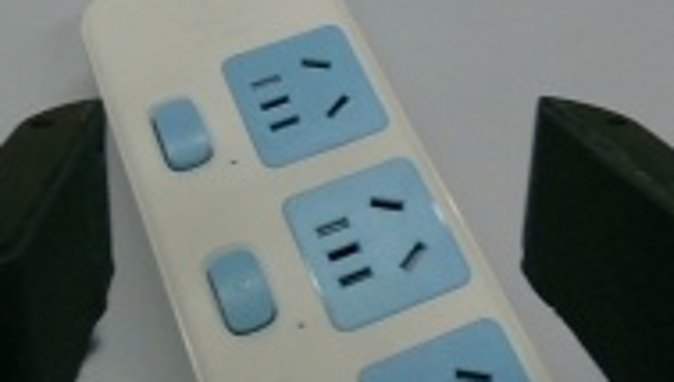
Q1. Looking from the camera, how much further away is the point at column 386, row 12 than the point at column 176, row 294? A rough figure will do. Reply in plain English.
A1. From the camera, the point at column 386, row 12 is more distant than the point at column 176, row 294 by 7cm.

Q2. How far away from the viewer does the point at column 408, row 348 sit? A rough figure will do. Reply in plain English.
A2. The depth at the point at column 408, row 348 is 17cm.

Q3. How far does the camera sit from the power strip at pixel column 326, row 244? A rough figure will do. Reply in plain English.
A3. The depth at the power strip at pixel column 326, row 244 is 18cm.

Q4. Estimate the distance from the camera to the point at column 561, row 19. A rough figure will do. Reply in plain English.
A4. From the lens, the point at column 561, row 19 is about 25cm away.

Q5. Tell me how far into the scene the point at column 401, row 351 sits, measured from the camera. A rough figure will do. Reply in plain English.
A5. The distance from the camera to the point at column 401, row 351 is 17cm.

